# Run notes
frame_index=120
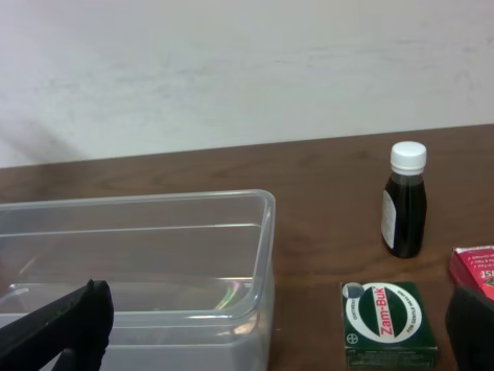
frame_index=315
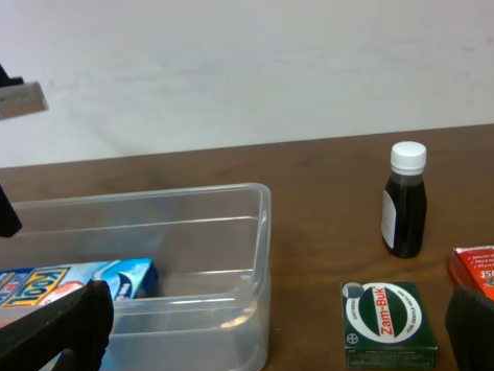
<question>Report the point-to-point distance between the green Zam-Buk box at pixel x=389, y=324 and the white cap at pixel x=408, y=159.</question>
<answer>Roughly 13.3 cm.</answer>
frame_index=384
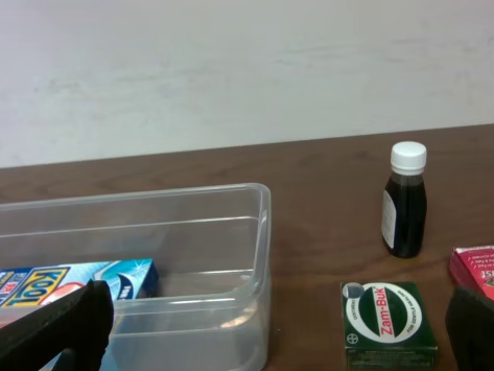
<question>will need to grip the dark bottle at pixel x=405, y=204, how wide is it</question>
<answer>Around 3.9 cm across.</answer>
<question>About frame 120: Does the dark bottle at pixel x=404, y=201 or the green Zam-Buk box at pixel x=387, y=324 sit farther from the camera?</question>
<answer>The farther one is the dark bottle.</answer>
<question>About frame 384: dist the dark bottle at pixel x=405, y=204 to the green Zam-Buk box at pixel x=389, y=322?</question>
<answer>roughly 10.8 cm</answer>
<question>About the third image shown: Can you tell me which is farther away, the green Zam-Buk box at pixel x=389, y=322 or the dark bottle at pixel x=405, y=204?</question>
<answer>The dark bottle is further away.</answer>
